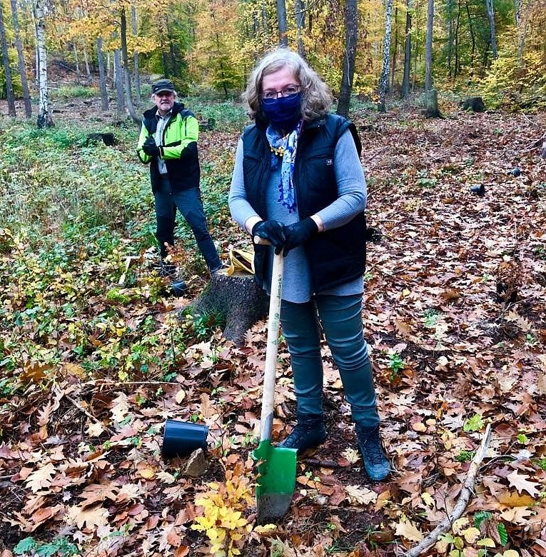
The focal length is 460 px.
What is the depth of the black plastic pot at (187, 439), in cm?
302.3
